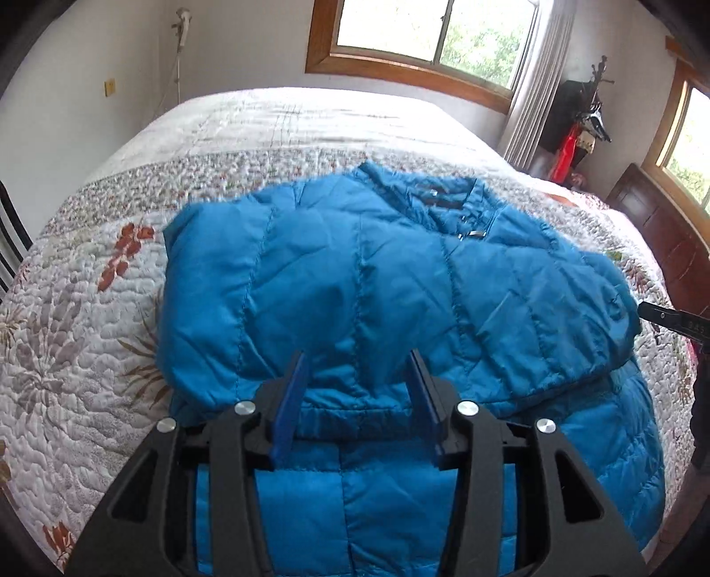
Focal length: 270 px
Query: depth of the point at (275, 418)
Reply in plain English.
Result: That's 72 millimeters.
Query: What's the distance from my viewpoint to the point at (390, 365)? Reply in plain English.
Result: 144 millimeters from the camera.
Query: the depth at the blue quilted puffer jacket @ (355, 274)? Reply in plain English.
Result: I'd say 163 millimeters.
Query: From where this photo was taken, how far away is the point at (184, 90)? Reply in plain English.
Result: Estimated at 1033 millimeters.
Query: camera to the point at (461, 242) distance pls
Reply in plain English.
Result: Looks like 206 millimeters.
